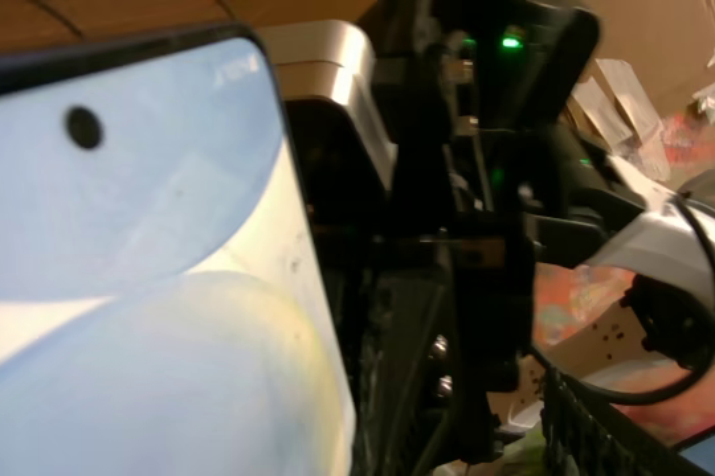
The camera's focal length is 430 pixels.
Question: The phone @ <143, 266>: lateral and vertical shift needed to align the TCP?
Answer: left: 0.03 metres and up: 0.05 metres

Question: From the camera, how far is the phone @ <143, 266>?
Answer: approx. 0.04 metres

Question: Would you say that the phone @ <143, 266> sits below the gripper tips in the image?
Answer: no

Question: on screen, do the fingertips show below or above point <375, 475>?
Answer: above

